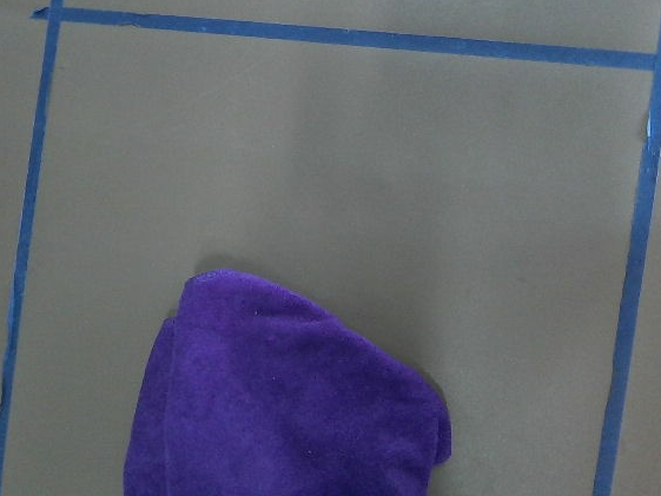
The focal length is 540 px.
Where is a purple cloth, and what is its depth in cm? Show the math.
Pixel: (265, 401)
Edge pixels: (143, 382), (425, 382)
Apparent size = 425 - 143 = 282 px
Physical size ≈ 18.5 cm
Distance = focal length · physical size / apparent size = 540 · 18.5 / 282 = 35.4 cm
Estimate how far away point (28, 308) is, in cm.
38.9
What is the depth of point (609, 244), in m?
0.327
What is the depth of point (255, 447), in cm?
34.2
